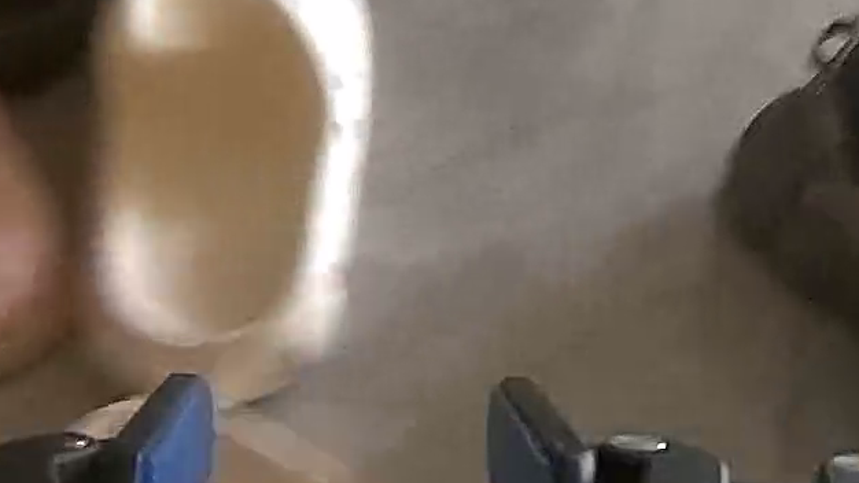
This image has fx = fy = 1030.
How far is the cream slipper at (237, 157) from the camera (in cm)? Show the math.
Actual size ≈ 10.3 cm
Edges: (88, 149), (364, 165)
Apparent size = √((364 − 88)² + (165 − 149)²) = 276 px
Depth = focal length × actual size ÷ apparent size = 1030 × 10.3 ÷ 276 = 38.4 cm
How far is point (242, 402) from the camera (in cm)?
32.0
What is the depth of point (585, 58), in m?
0.47
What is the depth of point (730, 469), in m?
0.32
